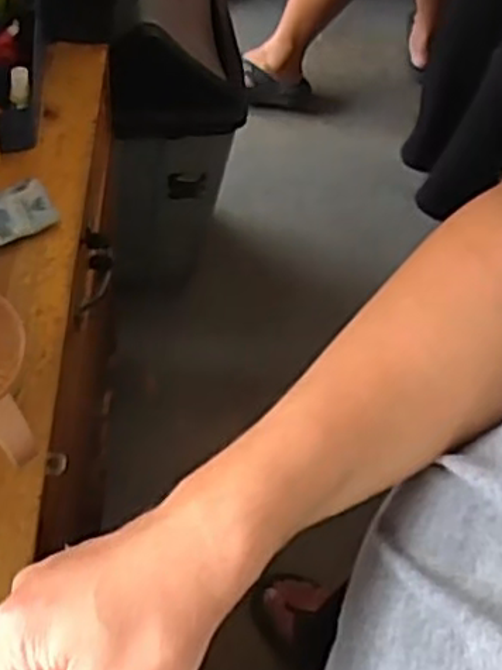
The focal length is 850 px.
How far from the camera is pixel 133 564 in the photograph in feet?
1.143

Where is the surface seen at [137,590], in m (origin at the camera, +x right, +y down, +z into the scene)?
(-0.045, 0.096, 0.342)

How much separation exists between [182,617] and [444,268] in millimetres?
188

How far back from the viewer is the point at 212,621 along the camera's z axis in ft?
1.135

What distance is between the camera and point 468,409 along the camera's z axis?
39.0 cm

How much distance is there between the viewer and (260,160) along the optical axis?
1924mm

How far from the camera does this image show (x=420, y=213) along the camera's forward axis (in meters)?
1.896

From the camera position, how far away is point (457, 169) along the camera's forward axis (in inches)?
71.66

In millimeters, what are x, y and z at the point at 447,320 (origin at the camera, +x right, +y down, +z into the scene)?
(87, -8, 391)

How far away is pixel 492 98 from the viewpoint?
167.3 cm

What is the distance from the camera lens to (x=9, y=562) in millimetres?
613

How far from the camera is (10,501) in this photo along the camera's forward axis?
63.0cm

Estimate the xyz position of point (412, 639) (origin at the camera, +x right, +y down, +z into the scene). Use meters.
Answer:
(0.060, 0.113, 0.350)

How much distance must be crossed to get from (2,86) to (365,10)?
1.603 metres

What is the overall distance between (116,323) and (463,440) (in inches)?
47.19
